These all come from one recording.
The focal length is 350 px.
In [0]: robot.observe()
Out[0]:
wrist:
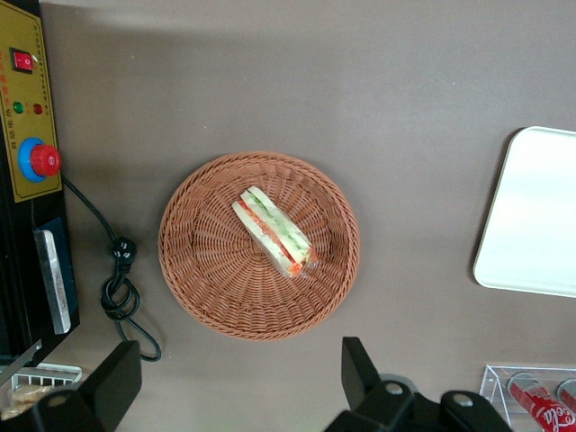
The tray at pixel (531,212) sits 0.561 metres from the camera.
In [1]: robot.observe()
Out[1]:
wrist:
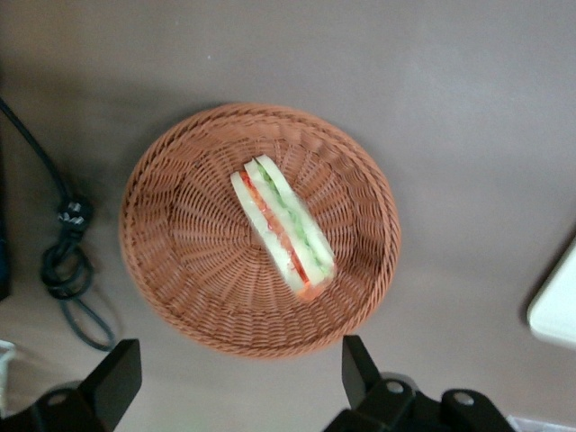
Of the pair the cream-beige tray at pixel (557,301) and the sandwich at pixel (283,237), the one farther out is the cream-beige tray.
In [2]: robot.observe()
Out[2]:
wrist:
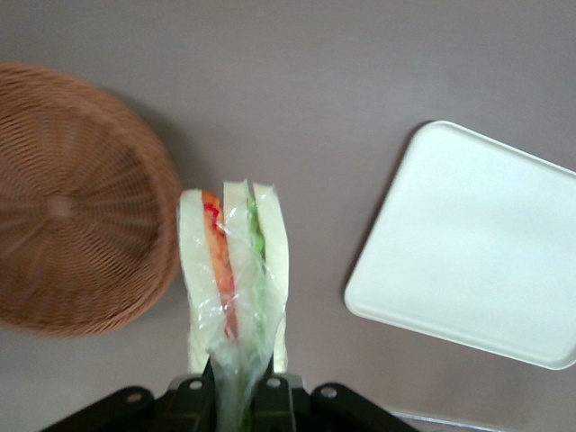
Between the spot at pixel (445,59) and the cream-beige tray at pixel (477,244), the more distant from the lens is the cream-beige tray at pixel (477,244).
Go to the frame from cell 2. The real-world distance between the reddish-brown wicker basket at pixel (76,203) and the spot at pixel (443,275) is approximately 0.462 metres.
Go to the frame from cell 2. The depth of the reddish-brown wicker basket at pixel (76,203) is 0.392 metres.
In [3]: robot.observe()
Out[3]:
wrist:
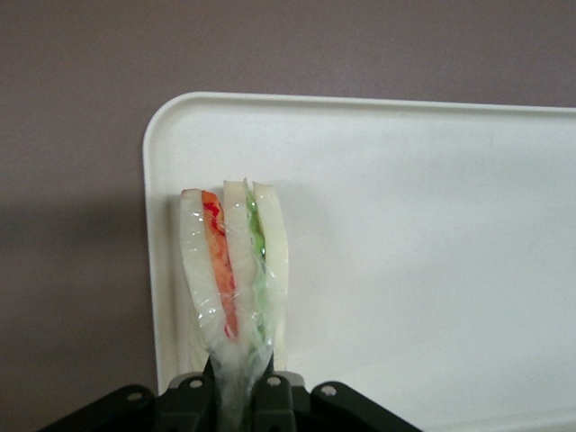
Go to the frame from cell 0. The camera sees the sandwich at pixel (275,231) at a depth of 0.456 metres.
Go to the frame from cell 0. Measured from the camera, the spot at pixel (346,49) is 0.495 metres away.
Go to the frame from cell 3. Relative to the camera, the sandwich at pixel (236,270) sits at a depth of 0.154 metres.
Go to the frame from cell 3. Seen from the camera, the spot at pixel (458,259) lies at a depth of 0.261 metres.
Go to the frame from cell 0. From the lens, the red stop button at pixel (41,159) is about 0.447 metres away.
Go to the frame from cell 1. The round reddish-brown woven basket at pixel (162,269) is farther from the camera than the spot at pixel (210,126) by 0.080 metres.
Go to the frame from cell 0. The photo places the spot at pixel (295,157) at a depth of 0.481 metres.
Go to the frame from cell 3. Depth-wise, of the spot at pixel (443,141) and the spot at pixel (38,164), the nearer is the spot at pixel (38,164).
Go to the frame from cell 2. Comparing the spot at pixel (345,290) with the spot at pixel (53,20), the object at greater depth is the spot at pixel (345,290).
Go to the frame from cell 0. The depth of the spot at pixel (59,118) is 0.506 metres.
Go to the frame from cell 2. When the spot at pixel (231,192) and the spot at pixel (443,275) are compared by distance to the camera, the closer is the spot at pixel (231,192).
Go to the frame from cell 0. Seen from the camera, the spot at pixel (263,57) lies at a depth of 0.495 metres.
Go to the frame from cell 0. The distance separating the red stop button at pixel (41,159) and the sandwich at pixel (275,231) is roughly 0.314 metres.
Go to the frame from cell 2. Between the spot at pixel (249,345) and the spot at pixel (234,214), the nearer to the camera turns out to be the spot at pixel (249,345).
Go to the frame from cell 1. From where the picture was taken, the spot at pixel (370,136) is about 0.376 metres away.
